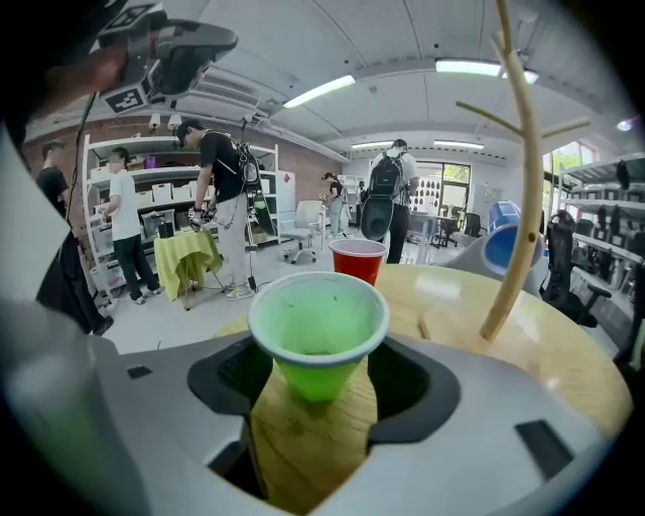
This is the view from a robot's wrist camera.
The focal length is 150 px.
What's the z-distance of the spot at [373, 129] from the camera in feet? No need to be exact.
10ft
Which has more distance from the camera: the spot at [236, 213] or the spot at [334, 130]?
the spot at [334, 130]
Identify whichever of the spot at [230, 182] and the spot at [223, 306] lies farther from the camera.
the spot at [223, 306]
